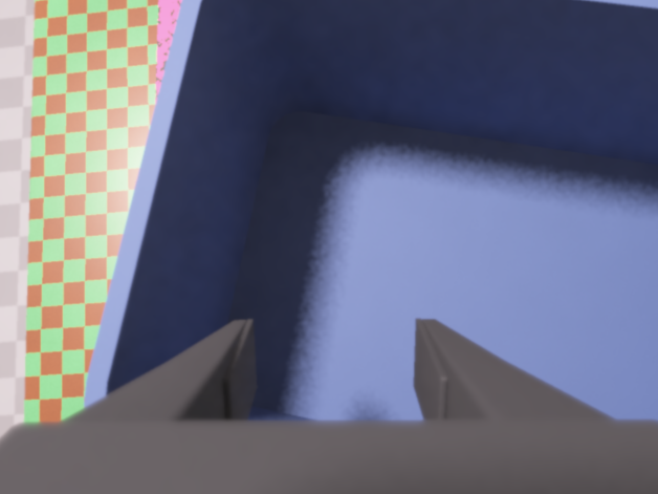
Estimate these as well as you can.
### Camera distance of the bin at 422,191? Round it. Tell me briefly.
The bin at 422,191 sits about 20 cm away.

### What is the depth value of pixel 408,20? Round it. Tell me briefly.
Depth: 14 cm.

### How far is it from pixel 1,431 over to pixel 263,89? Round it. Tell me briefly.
I get 88 cm.

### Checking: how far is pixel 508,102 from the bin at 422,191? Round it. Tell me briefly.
The distance is about 4 cm.

